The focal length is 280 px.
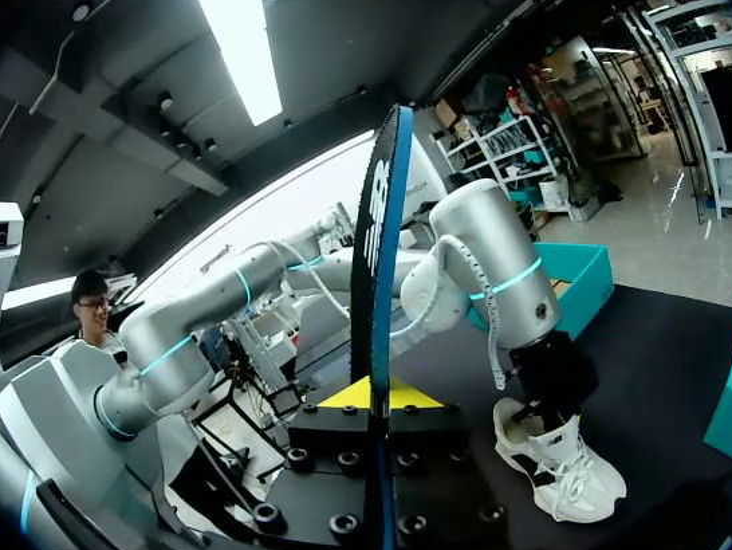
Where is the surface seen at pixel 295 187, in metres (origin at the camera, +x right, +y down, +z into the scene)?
(-1.228, -1.512, 4.615)

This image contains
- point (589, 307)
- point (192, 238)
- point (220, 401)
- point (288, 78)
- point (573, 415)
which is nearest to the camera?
point (573, 415)

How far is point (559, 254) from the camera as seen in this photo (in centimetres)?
69.0

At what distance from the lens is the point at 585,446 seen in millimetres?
254

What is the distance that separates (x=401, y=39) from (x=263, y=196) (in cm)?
340.7

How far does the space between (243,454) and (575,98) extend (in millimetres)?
6962

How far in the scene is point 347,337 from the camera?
141.1cm

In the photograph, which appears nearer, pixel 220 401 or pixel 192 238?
pixel 220 401

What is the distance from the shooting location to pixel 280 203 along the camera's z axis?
15.069 ft

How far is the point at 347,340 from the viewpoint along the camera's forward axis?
137.6 cm

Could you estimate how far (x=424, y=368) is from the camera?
0.807 m

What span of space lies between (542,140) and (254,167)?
4.469 m

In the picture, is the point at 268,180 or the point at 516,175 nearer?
the point at 516,175

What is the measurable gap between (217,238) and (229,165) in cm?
131.0

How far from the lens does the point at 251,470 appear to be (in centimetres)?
188.7

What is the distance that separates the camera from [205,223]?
441.3 cm

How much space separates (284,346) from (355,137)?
149.41 inches

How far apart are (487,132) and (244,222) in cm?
412.8

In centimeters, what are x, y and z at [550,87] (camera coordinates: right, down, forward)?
(212.8, -221.8, 223.4)

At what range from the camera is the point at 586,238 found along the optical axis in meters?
2.236

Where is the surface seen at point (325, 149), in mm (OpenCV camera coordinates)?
(-743, -2209, 4609)

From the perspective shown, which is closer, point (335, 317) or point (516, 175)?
point (335, 317)

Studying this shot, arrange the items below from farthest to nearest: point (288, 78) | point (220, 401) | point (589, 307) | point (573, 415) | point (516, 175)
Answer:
point (516, 175) → point (288, 78) → point (220, 401) → point (589, 307) → point (573, 415)
